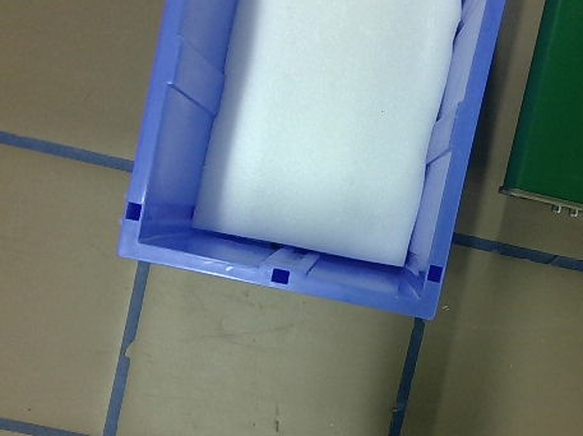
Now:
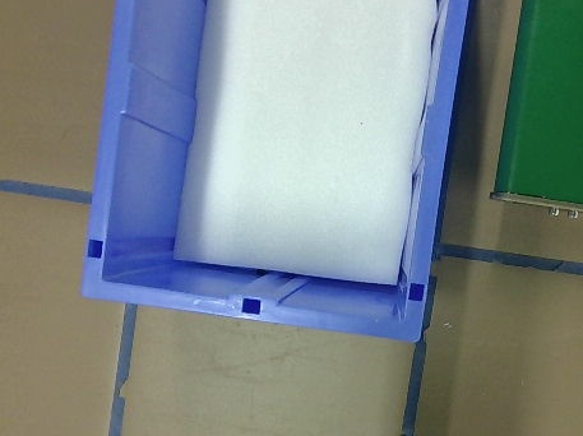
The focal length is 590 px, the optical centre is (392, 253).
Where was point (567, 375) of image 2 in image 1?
[551, 361]
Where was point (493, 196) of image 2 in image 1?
[501, 191]
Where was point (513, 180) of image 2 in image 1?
[522, 177]
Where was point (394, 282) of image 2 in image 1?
[401, 264]
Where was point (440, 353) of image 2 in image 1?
[437, 334]
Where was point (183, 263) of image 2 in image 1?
[200, 231]
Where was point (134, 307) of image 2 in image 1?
[147, 271]
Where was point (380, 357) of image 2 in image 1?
[380, 334]
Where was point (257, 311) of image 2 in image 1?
[285, 281]
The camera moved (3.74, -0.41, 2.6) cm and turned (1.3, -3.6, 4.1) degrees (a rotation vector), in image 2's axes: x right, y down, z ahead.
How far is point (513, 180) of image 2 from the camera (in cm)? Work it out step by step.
Same point in image 1: (522, 177)
Lens distortion: small
With the camera's turn undone = (522, 177) rotated by (-1.3, 3.6, -4.1) degrees = (556, 179)
Parallax in x = 556 - 513 = 43 px
Pixels from centre = 556 - 392 = 164 px
Depth = (focal length * move right - pixels from centre * move ahead) / parallax = (590 * 3.74 - 164 * 2.6) / 43 = (2206.6 - 426.4) / 43 = 1780.2 / 43 = 41.4 cm
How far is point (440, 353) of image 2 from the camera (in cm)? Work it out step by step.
Same point in image 1: (437, 334)
Lens distortion: small
With the camera's turn undone = (437, 334) rotated by (-1.3, 3.6, -4.1) degrees = (481, 344)
Parallax in x = 481 - 440 = 41 px
Pixels from centre = 481 - 392 = 89 px
Depth = (focal length * move right - pixels from centre * move ahead) / parallax = (590 * 3.74 - 89 * 2.6) / 41 = (2206.6 - 231.4) / 41 = 1975.2 / 41 = 48.2 cm
